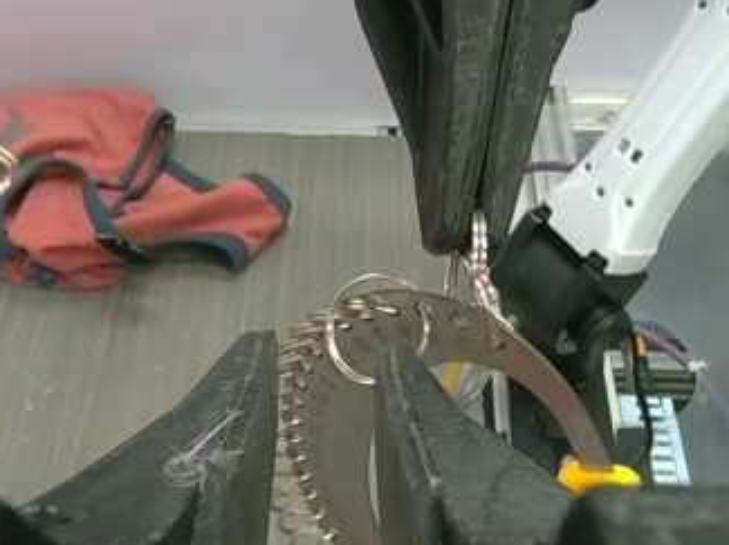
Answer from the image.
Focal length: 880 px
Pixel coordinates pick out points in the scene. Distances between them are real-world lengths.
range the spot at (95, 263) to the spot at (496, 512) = 63.8 centimetres.
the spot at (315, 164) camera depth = 78.8 centimetres.
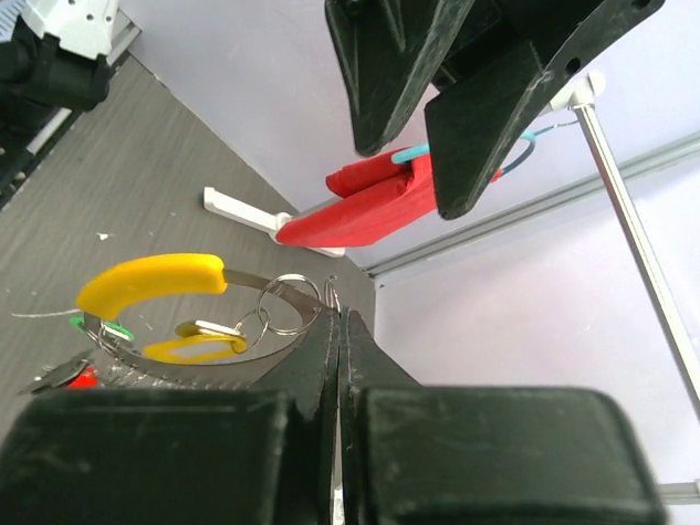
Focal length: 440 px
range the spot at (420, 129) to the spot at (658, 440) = 62.7 centimetres.
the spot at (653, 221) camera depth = 77.4 centimetres.
